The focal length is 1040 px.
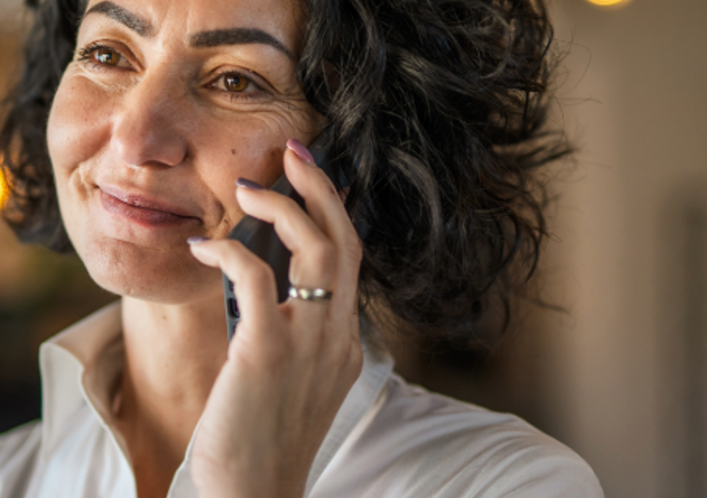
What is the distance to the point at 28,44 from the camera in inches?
61.4

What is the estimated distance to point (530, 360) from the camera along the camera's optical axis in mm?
6036

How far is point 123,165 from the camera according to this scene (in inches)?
42.0

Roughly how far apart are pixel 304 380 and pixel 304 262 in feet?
0.34

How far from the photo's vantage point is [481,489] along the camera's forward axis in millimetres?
1024

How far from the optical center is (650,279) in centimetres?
621

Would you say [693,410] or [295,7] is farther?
[693,410]

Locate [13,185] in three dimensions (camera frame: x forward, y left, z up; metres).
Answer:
(1.59, 0.53, 0.10)

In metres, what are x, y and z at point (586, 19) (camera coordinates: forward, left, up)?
(5.11, -1.09, 1.09)

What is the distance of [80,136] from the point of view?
44.2 inches

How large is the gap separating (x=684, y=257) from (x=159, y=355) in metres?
5.50

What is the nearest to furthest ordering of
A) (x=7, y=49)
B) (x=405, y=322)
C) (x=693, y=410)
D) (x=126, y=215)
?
(x=126, y=215) < (x=405, y=322) < (x=7, y=49) < (x=693, y=410)

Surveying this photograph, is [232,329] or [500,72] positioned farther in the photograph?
[500,72]

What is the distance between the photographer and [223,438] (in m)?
0.88

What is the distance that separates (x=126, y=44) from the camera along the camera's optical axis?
1.13 meters

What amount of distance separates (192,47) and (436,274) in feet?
1.34

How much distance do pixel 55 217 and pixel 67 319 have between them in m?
3.55

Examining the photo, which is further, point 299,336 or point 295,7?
point 295,7

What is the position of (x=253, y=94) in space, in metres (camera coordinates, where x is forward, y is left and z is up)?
(1.12, 0.11, 0.17)

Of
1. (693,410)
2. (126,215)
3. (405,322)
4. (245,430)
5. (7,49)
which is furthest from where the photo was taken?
(693,410)

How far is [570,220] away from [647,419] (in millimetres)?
1294

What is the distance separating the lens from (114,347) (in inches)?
54.9

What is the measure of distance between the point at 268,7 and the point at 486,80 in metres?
0.27
